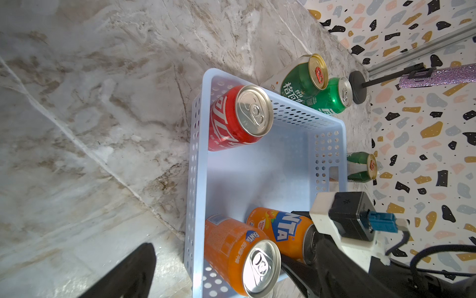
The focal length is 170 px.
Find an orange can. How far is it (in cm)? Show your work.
Pixel: (240, 252)
Endpoints: (219, 273), (263, 231)
Size in the image = sqrt((263 - 219)^2 + (273 - 231)^2) = 61 px
Real size: about 6.5 cm
Depth = focal length * real size / size in the image = 170 * 6.5 / 61 = 18.1 cm
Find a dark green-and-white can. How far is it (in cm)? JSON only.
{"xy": [361, 160], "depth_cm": 35.7}
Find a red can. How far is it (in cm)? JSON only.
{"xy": [242, 111], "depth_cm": 17.6}
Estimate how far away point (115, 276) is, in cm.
6.8
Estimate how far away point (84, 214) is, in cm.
18.7
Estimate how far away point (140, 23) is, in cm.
23.1
